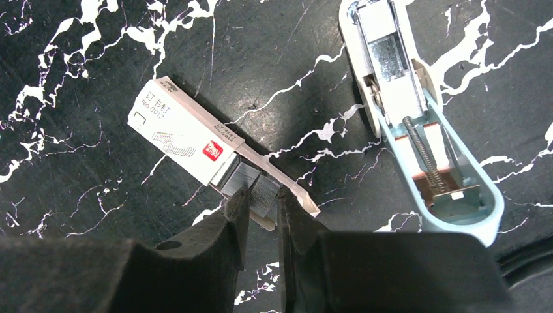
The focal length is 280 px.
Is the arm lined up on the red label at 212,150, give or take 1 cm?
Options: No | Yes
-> No
